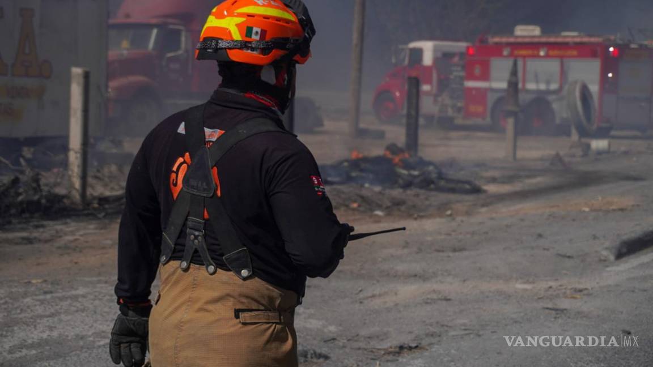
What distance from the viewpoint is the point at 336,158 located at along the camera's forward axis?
1572 cm

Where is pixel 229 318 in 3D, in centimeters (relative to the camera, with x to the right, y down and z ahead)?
(-28, 39, 225)

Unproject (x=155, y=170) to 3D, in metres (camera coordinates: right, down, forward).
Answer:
(-0.54, -0.04, 2.49)

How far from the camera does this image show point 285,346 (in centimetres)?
231

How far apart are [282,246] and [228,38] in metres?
0.65

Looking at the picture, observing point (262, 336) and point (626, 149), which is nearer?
point (262, 336)

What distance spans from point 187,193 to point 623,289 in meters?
4.34

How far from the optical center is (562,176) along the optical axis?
44.5 ft

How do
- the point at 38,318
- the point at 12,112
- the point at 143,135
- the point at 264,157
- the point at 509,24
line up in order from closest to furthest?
the point at 264,157 → the point at 38,318 → the point at 12,112 → the point at 143,135 → the point at 509,24

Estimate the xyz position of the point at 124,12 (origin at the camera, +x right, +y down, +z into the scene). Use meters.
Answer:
(-5.26, -4.48, 20.52)

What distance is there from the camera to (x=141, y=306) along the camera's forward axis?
8.83ft

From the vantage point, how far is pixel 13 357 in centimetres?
449

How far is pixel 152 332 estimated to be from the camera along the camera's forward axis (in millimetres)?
2424

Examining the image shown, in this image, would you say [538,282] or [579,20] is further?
[579,20]

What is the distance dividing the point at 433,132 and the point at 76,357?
65.7 feet

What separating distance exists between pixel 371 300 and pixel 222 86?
372 cm

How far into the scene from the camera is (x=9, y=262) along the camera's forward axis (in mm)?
6852

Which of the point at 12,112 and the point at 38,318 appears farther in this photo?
the point at 12,112

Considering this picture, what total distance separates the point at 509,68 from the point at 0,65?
15.3m

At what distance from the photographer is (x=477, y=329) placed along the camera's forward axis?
197 inches

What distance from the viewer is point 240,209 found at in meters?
2.27

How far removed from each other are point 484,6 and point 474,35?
147 centimetres

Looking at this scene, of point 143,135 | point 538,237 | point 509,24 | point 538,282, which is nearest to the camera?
point 538,282
